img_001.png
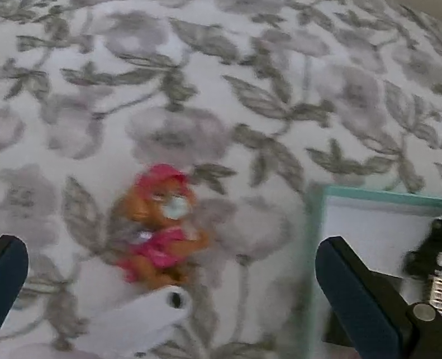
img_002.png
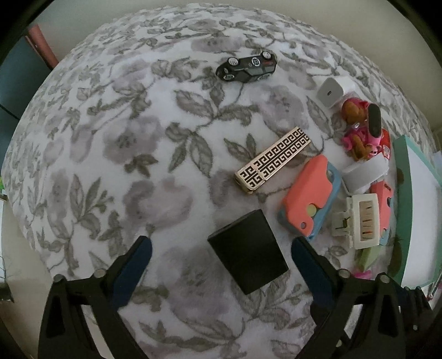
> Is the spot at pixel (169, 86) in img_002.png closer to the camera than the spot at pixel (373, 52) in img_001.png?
Yes
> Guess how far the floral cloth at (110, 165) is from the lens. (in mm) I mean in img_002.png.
149 millimeters
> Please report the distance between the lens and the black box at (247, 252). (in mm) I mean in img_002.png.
106 millimeters
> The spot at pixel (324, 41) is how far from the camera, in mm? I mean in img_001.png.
318 millimeters
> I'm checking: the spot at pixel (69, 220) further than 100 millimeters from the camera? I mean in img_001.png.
Yes
